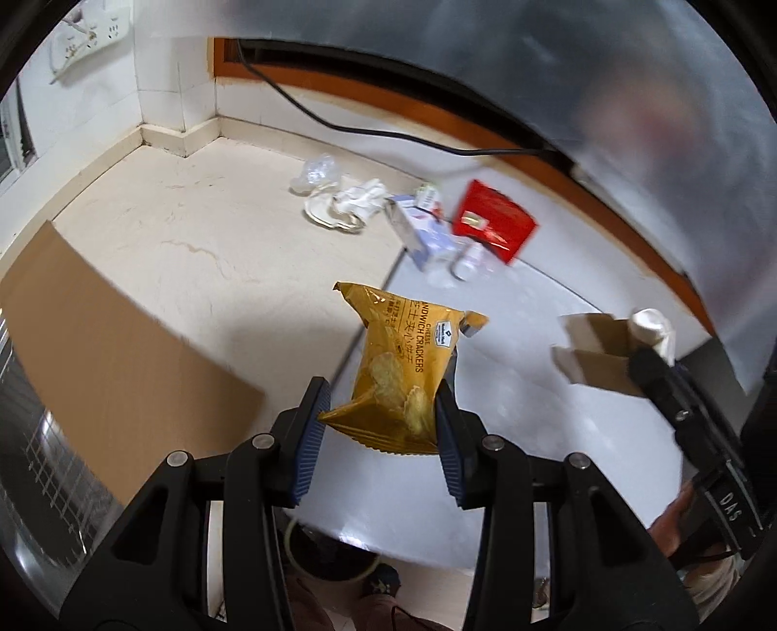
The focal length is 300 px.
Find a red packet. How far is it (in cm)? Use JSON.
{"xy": [489, 218], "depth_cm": 38.4}
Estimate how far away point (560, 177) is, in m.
0.315
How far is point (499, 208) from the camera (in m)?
0.372
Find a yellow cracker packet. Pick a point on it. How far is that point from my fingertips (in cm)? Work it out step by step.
Where the fingertips would meet: pixel (385, 388), depth ≈ 13.1 cm
Yellow cracker packet: pixel (411, 336), depth ≈ 10.6 cm
Ahead = object depth - fingertip depth = 10.6 - 13.1 = -2.5 cm
Right of the fingertips ≈ 0.9 cm
Down from the fingertips ≈ -2.5 cm
Distance = √(ahead² + right² + down²) = √((-2.5)² + 0.9² + (-2.5)²) = 3.6 cm
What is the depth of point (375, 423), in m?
0.098
